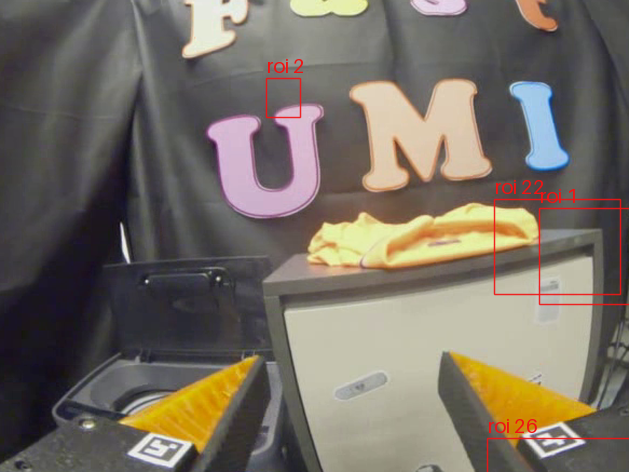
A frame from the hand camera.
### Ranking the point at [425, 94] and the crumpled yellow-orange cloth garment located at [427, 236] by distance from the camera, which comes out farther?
the point at [425, 94]

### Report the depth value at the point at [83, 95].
about 26.5in

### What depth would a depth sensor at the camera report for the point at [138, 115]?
about 33.4in

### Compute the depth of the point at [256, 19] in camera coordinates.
about 31.7in

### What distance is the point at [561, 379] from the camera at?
about 13.2in

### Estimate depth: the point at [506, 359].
about 13.1in

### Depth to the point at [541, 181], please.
about 31.0in

